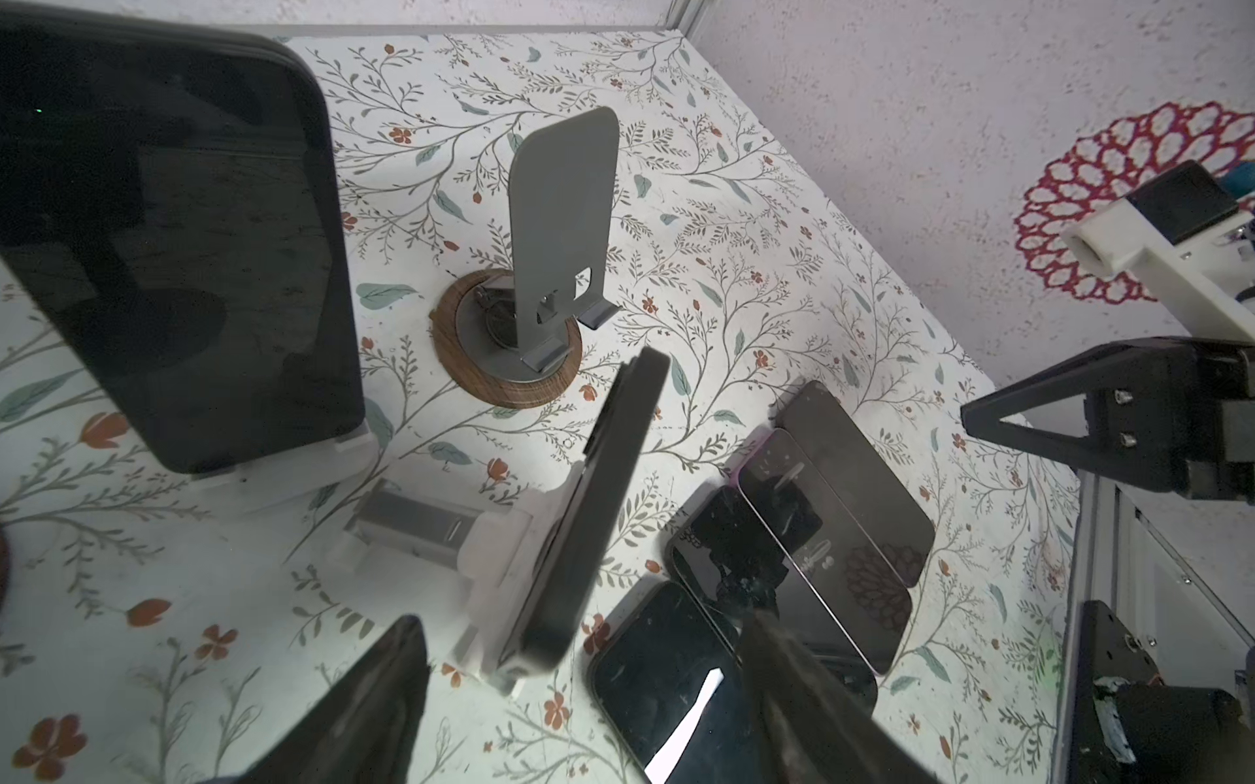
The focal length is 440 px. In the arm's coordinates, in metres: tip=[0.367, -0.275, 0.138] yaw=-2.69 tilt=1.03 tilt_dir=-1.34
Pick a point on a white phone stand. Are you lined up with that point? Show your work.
White phone stand: at (505, 543)
Going straight down, the gripper lands at: (485, 651)
Gap right in the image: about -0.011 m (as if seen from straight overhead; perspective puts the point's pixel right of the landing spot)
Gap up in the image: about 0.028 m
Image right, in the arm's axes = (cos(yaw), sin(yaw)) = (cos(-2.69), sin(-2.69)) = (-0.900, -0.436)
Image up, in the arm's axes = (-sin(yaw), cos(yaw)) = (0.436, -0.900)
Move = gap right * image right + gap up * image up = -0.011 * (-0.900, -0.436) + 0.028 * (0.436, -0.900) = (0.022, -0.020) m
New position = tip + move = (0.367, -0.275) + (0.022, -0.020) = (0.389, -0.295) m
Length of the move = sqrt(0.022^2 + (-0.020)^2) = 0.030 m
Lined up (within 0.02 m)? 0.030 >= 0.02, so no
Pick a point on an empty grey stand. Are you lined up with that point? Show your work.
Empty grey stand: at (561, 224)
Going straight down, the gripper lands at: (485, 651)
Gap right in the image: about -0.003 m
Gap up in the image: about 0.147 m
Image right, in the arm's axes = (cos(yaw), sin(yaw)) = (cos(-2.69), sin(-2.69)) = (-0.900, -0.436)
Image up, in the arm's axes = (-sin(yaw), cos(yaw)) = (0.436, -0.900)
Move = gap right * image right + gap up * image up = -0.003 * (-0.900, -0.436) + 0.147 * (0.436, -0.900) = (0.067, -0.131) m
New position = tip + move = (0.367, -0.275) + (0.067, -0.131) = (0.434, -0.406) m
Length of the move = sqrt(0.067^2 + (-0.131)^2) = 0.147 m
Lined up (within 0.02 m)? 0.147 >= 0.02, so no
